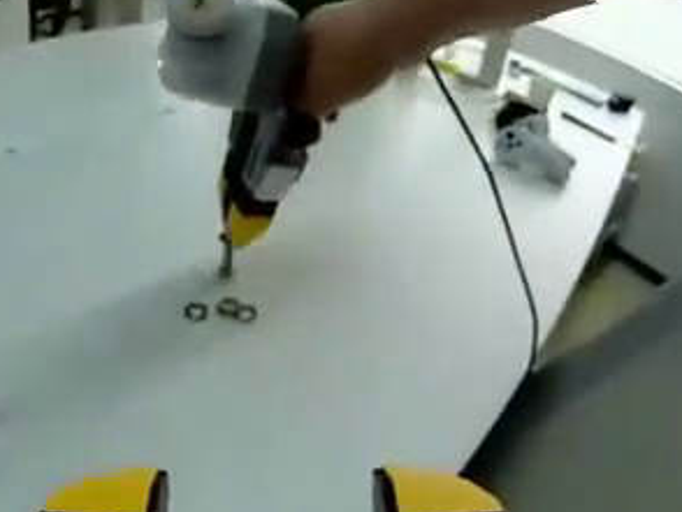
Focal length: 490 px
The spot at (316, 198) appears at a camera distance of 532 mm.
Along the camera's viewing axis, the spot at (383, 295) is 419 mm out.
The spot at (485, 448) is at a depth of 320 mm.
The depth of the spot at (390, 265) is 457 mm.
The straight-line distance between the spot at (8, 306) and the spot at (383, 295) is 310 mm.
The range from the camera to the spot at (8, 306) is 314 mm.
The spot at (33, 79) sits 721 mm from the camera.
